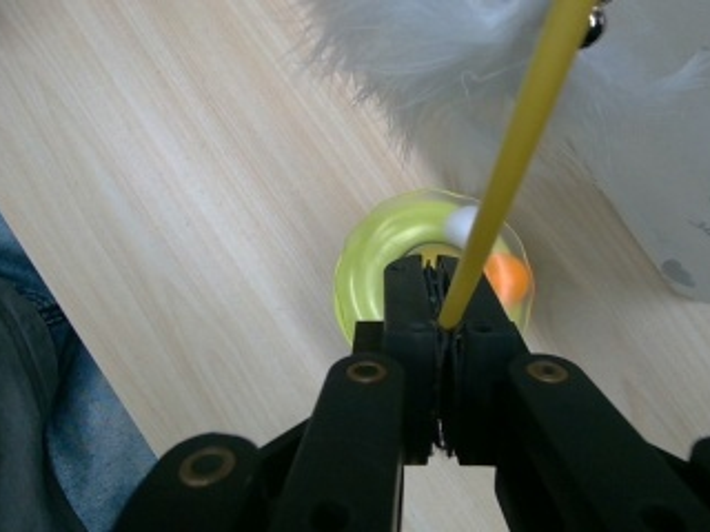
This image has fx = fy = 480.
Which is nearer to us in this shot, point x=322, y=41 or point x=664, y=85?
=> point x=664, y=85
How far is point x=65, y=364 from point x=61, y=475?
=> approximately 76 millimeters
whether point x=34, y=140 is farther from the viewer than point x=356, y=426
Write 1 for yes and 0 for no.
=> 1
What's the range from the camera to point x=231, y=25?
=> approximately 295 millimeters
